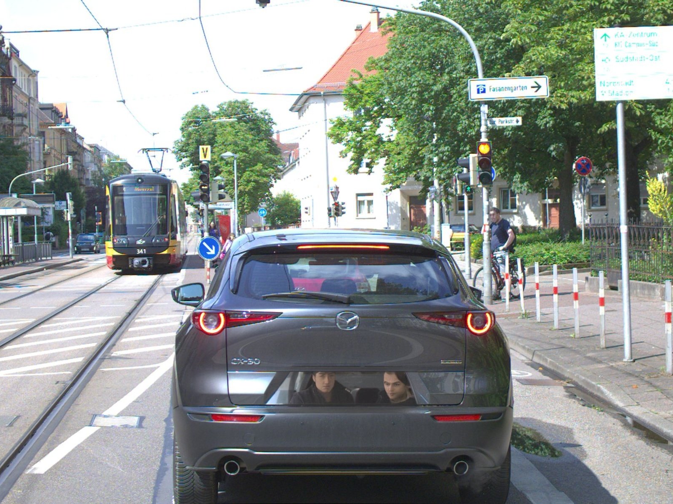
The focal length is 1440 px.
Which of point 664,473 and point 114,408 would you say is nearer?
point 664,473

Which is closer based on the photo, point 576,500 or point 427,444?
point 427,444

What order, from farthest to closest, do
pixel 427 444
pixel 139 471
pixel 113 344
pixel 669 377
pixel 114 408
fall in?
pixel 113 344 > pixel 669 377 > pixel 114 408 > pixel 139 471 > pixel 427 444

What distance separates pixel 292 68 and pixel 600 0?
2601 cm

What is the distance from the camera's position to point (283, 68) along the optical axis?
202 ft

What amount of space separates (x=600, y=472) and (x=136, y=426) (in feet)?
12.5

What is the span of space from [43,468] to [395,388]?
117 inches

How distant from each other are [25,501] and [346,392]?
2.10 meters

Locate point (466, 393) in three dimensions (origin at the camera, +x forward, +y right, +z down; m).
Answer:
(7.12, 0.64, 0.69)

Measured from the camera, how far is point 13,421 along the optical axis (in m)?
11.4

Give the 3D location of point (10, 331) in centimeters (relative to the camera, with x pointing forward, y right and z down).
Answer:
(2160, -490, 119)

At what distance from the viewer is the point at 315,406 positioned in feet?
23.7

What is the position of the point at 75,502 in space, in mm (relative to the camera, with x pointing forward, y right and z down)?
(7983, -1450, 1383)

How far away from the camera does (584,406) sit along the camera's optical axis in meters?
13.0

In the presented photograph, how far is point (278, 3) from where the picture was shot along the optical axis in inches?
1044

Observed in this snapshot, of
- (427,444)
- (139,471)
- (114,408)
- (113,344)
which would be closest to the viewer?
(427,444)

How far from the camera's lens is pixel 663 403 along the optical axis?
1273 cm

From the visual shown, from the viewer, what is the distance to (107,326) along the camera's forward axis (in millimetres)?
22293

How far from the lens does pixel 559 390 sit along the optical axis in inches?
562

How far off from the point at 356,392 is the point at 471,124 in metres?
42.8

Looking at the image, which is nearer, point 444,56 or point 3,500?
point 3,500

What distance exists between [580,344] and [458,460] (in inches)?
430

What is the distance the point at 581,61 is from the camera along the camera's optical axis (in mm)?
36956
